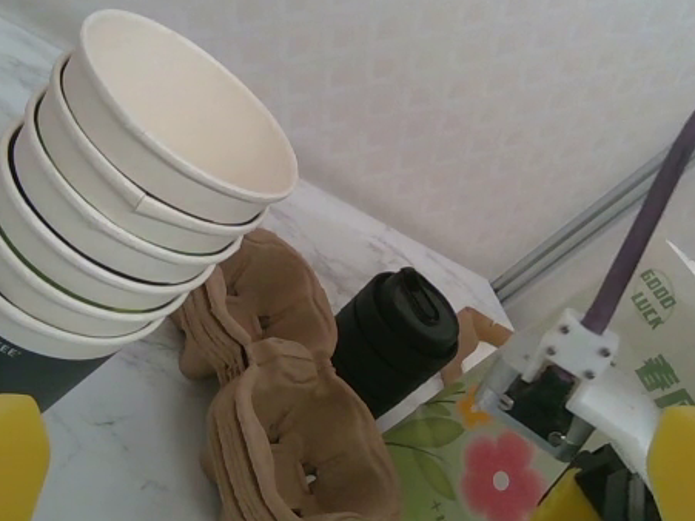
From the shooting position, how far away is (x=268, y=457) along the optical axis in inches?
11.81

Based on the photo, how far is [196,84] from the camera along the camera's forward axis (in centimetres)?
23.3

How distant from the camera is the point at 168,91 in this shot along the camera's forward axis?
0.744 feet

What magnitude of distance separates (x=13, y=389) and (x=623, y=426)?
0.729ft

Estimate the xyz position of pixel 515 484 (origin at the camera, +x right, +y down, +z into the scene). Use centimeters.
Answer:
(10.7, 14.3, 38.7)

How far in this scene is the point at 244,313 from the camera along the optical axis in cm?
42.1

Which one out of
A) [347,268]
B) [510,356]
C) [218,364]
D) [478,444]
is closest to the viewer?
[510,356]

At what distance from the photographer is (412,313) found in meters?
0.46

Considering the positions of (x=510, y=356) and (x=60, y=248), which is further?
(x=510, y=356)

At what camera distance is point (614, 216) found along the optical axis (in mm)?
929

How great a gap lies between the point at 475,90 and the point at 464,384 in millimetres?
402

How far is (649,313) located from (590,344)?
0.19 m

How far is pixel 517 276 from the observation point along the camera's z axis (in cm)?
100.5

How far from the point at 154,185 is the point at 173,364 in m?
0.23

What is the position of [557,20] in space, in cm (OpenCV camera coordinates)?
(23.4, -26.7, 66.3)

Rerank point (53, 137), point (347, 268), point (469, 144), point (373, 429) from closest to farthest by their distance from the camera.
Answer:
point (53, 137)
point (373, 429)
point (347, 268)
point (469, 144)

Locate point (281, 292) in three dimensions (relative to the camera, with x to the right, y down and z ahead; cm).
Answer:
(-4.7, 2.2, 43.2)

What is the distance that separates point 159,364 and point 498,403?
9.42 inches

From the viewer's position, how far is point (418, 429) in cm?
45.8

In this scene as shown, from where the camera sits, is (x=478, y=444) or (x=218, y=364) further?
(x=478, y=444)

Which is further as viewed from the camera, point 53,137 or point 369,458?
point 369,458

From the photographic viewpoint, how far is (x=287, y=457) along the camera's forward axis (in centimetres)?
36.3

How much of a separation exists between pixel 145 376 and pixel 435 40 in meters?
0.47
